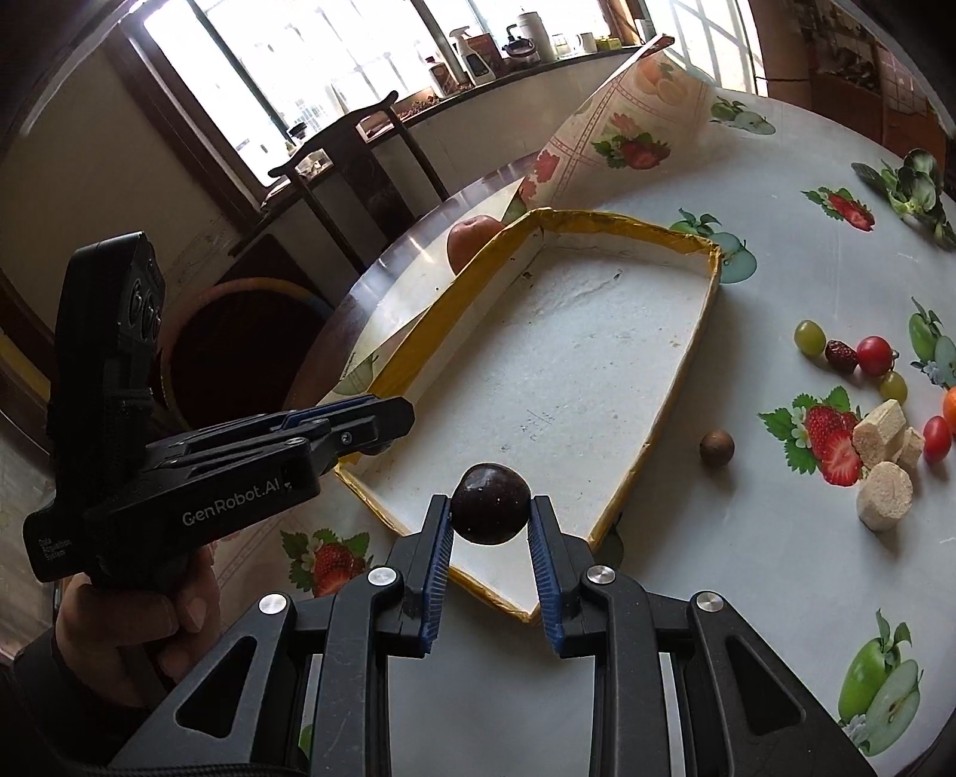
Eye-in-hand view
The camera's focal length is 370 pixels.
(1) Need depth of the round brown fruit at (493, 497) from the camera. In meters, please. Number only.
Solution: 0.114
(2) I'd like to know the width of the round brown fruit at (493, 497). In meters, please. Number only.
Solution: 0.026
